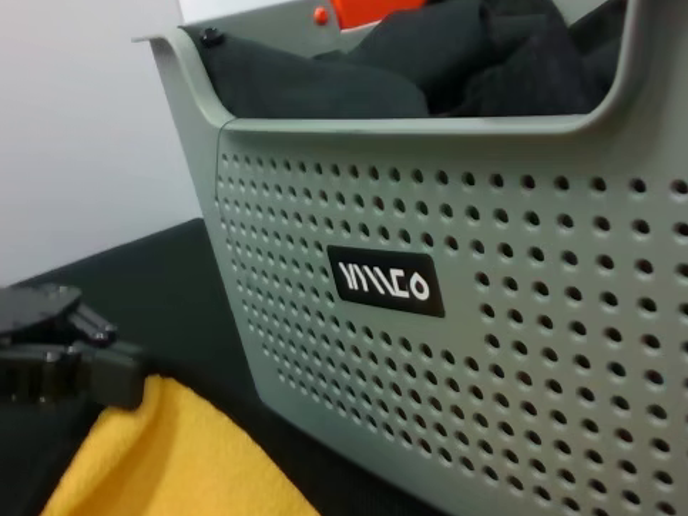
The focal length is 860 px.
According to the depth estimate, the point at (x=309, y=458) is 39 cm from the camera.
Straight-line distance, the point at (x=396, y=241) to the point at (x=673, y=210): 10 cm.
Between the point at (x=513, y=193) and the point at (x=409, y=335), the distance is 8 cm.
